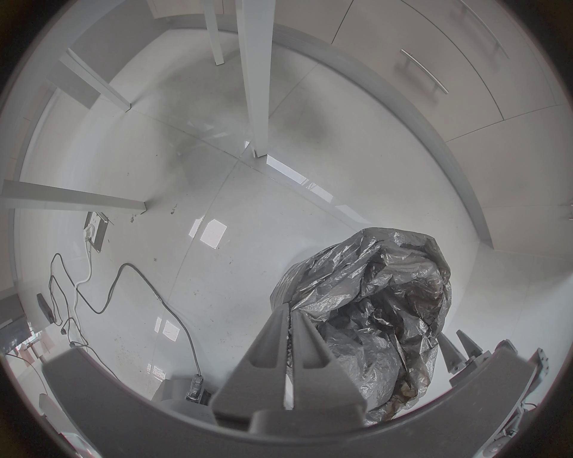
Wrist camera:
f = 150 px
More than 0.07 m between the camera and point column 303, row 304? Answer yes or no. Yes
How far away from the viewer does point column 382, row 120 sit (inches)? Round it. 15 in
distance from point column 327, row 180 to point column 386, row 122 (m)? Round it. 0.33 m
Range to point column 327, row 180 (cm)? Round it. 37 cm
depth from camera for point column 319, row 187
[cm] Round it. 37 cm
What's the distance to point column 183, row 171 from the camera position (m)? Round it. 0.32 m
